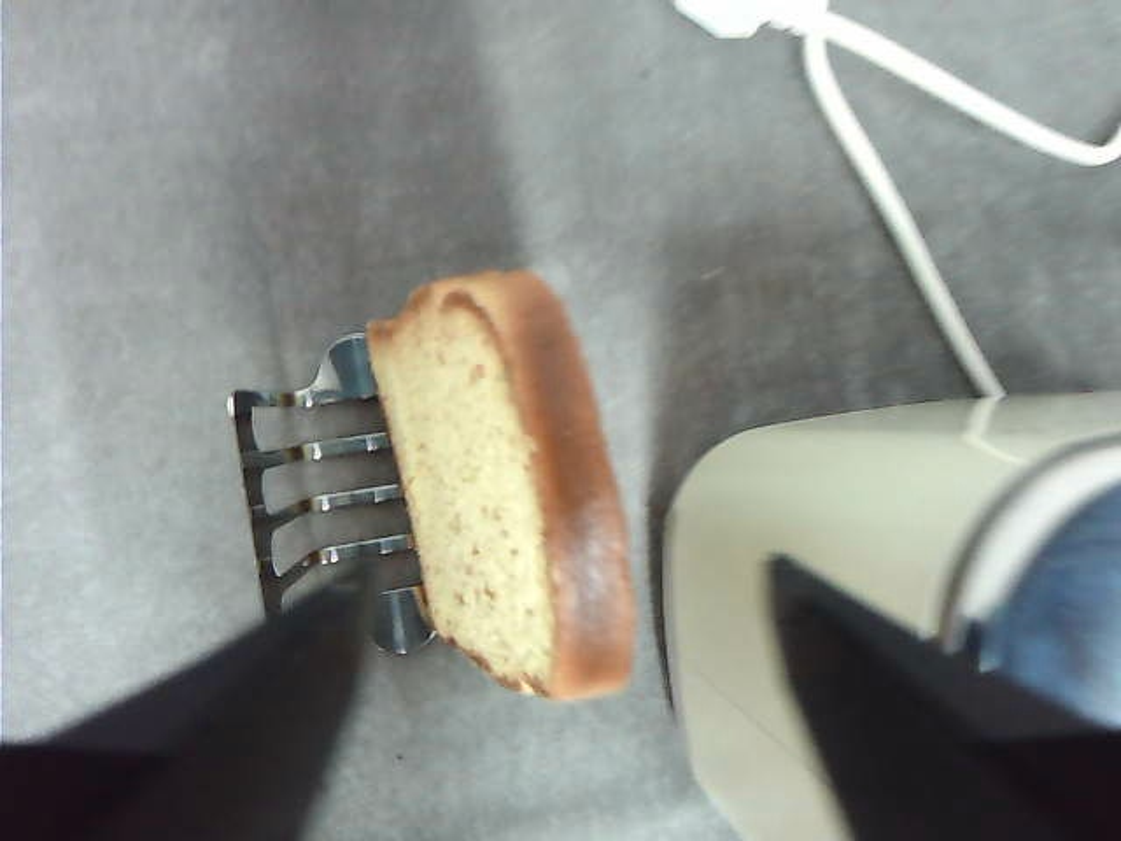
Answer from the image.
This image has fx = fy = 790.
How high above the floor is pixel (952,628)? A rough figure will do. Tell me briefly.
Its height is 18 cm.
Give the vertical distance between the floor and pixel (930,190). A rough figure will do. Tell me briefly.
It's 0 cm up.
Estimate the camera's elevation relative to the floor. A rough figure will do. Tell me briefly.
The camera is at 31 cm.
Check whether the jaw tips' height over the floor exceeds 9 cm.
Yes.
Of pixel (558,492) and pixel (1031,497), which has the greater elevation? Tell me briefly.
It's pixel (1031,497).
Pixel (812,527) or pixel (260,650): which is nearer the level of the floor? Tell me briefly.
It's pixel (812,527).
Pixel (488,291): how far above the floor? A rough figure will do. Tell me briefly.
It's 13 cm up.
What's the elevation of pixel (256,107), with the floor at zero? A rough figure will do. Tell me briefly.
It's 0 cm up.
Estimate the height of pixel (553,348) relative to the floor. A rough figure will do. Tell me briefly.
It's 14 cm up.
